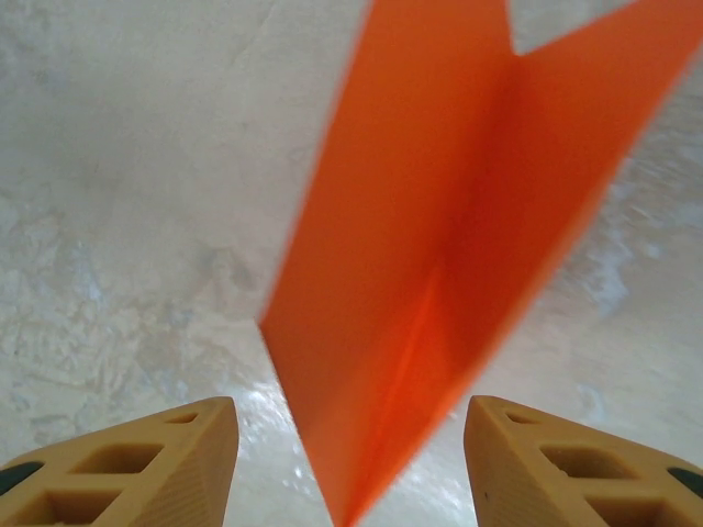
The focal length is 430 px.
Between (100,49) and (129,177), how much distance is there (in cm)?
6.3

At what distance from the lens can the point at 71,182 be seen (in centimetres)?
21.1

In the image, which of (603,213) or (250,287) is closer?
(603,213)

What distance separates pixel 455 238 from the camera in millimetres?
157

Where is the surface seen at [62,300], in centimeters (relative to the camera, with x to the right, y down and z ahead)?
(-14.4, 2.0, 21.5)

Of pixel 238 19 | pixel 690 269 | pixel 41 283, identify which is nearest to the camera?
pixel 690 269

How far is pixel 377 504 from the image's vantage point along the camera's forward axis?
0.17m

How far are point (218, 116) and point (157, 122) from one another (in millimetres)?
31

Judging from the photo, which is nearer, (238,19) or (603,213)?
(603,213)

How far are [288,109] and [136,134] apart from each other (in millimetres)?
76

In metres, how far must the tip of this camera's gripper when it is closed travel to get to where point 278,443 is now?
0.11

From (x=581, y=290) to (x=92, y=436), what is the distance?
15.0 centimetres

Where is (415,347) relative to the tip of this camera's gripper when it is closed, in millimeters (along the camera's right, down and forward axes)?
(24, -2, 67)

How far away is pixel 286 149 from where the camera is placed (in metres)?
0.18

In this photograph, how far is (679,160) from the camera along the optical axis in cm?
14.2

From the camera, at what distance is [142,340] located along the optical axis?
20.3cm

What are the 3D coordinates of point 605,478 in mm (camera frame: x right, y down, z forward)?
(41, 34, 68)

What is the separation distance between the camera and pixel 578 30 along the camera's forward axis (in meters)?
0.14

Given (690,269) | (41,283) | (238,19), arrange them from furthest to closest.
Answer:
(41,283) > (238,19) > (690,269)

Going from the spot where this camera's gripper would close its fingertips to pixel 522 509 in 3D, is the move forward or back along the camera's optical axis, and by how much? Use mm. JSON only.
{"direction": "back", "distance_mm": 28}

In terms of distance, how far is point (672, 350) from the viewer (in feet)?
0.48

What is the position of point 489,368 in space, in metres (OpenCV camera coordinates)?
(0.052, 0.040, 0.161)

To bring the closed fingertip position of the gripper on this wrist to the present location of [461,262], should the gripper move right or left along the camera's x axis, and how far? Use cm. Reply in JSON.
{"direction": "right", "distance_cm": 4.0}

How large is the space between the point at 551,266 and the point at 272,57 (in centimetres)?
13.8

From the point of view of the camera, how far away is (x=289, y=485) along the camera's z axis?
0.18 m

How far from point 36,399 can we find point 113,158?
5.19 inches

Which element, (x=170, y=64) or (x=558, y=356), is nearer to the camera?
(x=558, y=356)
